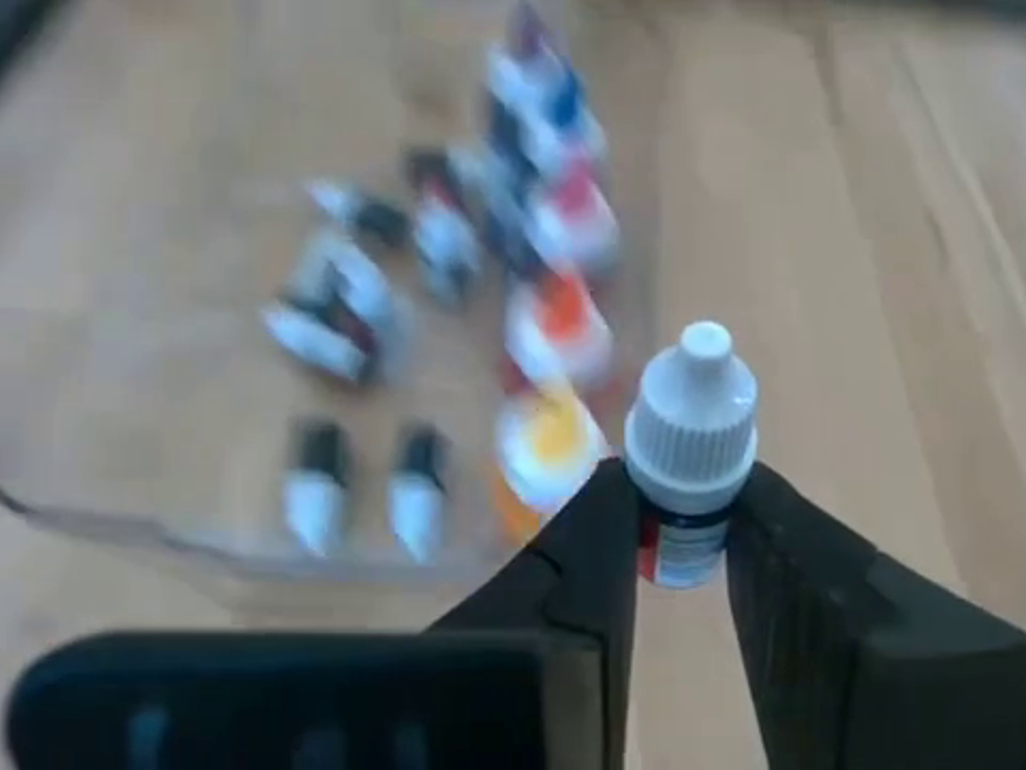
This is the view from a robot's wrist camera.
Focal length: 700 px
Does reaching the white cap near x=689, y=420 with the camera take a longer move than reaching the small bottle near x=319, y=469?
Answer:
no
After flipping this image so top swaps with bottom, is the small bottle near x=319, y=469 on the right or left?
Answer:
left
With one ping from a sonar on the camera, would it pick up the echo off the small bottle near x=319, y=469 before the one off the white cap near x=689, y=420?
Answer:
no
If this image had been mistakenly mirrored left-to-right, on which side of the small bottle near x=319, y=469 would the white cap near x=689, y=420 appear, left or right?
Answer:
left
